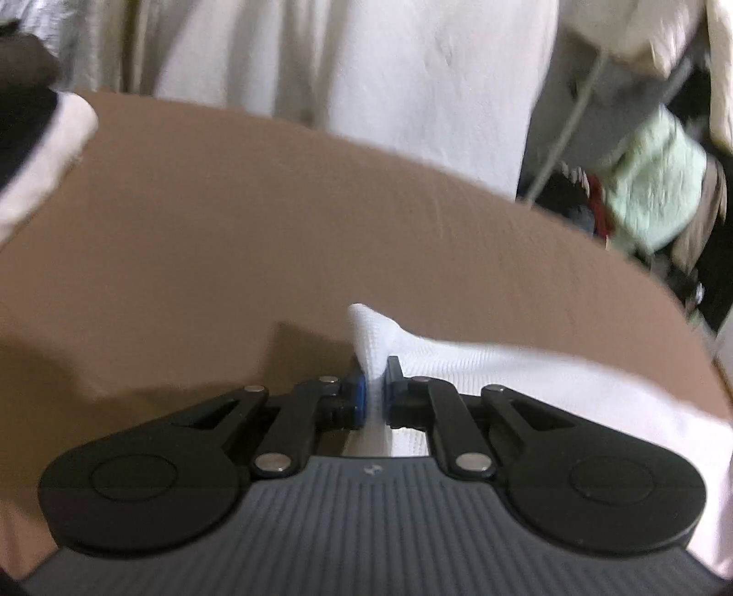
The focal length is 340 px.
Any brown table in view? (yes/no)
yes
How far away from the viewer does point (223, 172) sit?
approx. 29.2 centimetres
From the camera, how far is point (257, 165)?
approx. 31.7 centimetres
